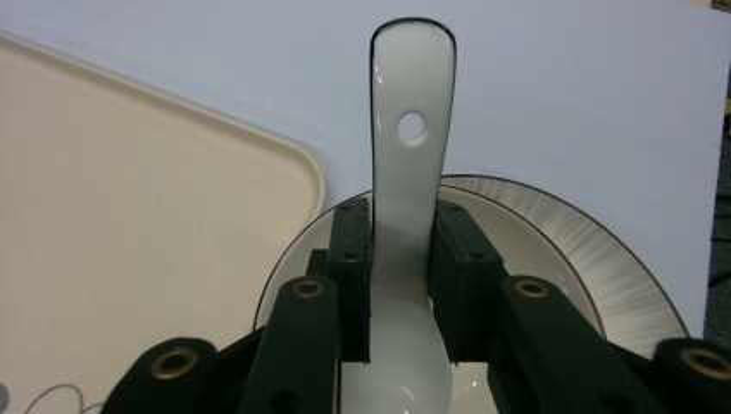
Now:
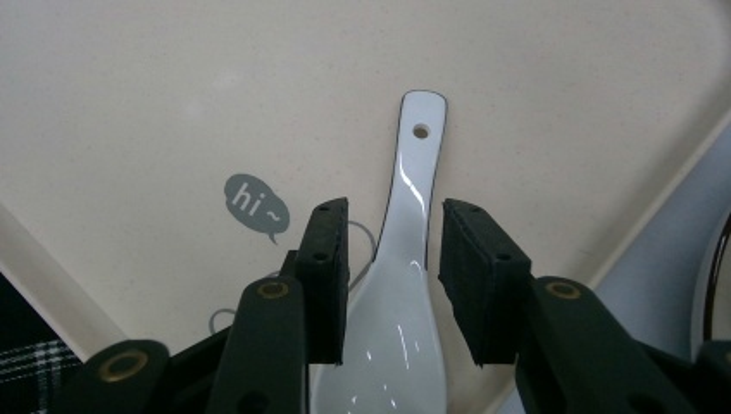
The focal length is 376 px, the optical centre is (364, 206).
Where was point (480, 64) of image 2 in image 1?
[157, 240]
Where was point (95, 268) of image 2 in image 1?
out of view
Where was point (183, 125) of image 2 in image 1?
out of view
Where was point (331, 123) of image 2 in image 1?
[47, 309]
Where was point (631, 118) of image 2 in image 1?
[260, 253]
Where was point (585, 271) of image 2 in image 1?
hidden
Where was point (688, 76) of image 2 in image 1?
[291, 218]
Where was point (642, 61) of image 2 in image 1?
[263, 214]
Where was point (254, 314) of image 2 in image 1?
on the gripper
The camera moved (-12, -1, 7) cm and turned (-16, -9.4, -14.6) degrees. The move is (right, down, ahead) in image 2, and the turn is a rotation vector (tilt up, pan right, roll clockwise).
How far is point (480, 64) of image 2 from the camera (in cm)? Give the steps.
In image 1: (157, 240)
Lens distortion: small
With the camera's turn undone = (157, 240) rotated by (16, 9.4, 14.6) degrees = (237, 92)
Parallax in x = 237 - 480 = -243 px
Pixels from centre = 237 - 364 = -127 px
Depth = (focal length * move right - pixels from centre * move ahead) / parallax = (376 * (-12) - (-127) * 7) / (-243) = (-4512 - (-889)) / (-243) = -3623 / (-243) = 14.9 cm
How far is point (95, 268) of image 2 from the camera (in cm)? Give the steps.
In image 1: out of view, so can't triangulate
Depth ≈ 15.4 cm
